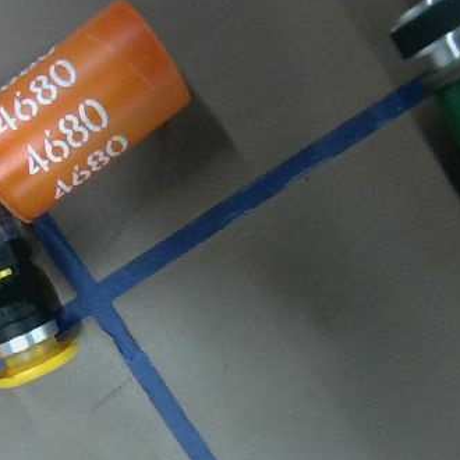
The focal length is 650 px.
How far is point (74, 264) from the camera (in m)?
0.28
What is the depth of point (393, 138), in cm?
27.2
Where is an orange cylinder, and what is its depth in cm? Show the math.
Position in the image: (109, 84)
Endpoints: (34, 62), (109, 161)
Size in pixels = sqrt((109 - 34)^2 + (161 - 62)^2) = 124 px
Real size: about 4.4 cm
Depth = focal length * real size / size in pixels = 650 * 4.4 / 124 = 23.1 cm
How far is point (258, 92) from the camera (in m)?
0.27
